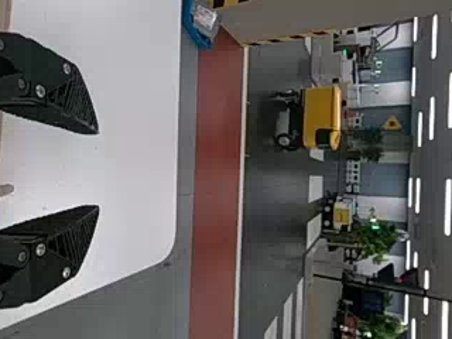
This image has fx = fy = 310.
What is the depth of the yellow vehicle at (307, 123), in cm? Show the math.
Real size ~ 71.7 cm
Endpoints: (307, 89), (307, 147)
Size in the image = 147 - 89 = 58 px
Depth = focal length * real size / size in the image = 310 * 71.7 / 58 = 383.2 cm
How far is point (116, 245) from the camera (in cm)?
36.4
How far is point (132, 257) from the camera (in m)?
0.387
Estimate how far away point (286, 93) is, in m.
3.861
